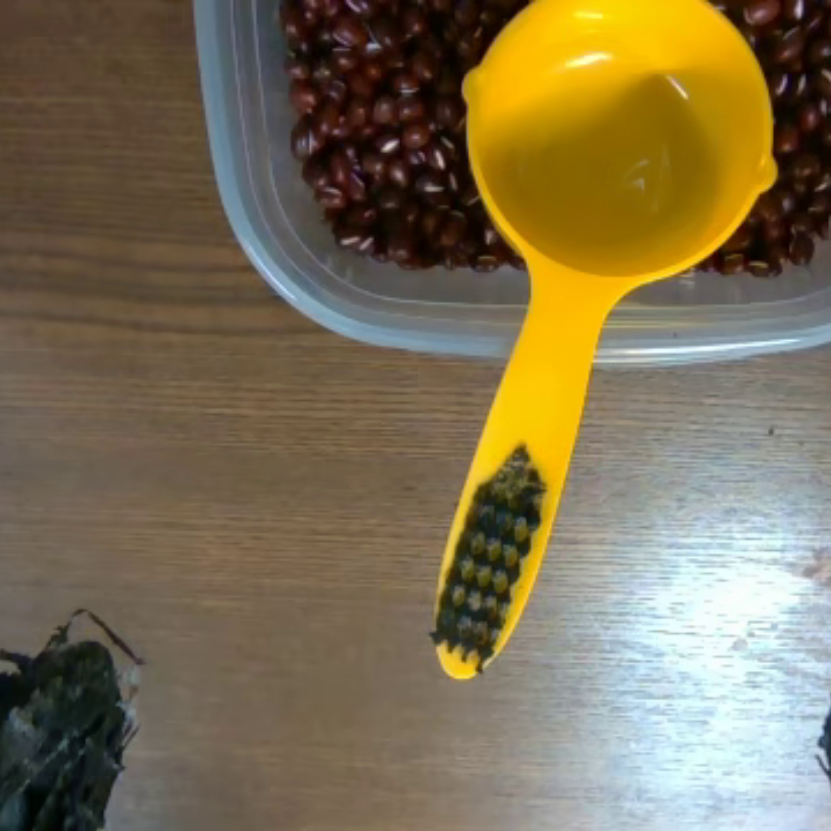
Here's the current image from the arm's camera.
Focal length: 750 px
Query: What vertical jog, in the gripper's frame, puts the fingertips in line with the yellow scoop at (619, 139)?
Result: 5.8 centimeters up
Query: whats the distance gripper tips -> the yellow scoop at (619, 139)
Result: About 12.0 centimeters
